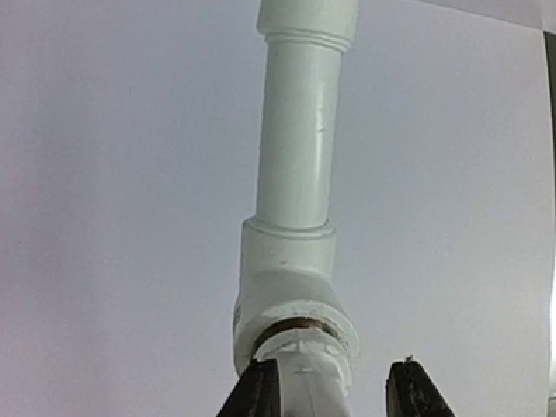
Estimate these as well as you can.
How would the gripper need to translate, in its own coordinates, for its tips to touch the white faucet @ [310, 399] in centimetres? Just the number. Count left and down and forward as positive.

[0.7, 1.0, 0.2]

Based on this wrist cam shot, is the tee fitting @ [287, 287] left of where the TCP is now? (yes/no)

yes

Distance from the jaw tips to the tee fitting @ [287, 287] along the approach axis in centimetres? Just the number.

4.7

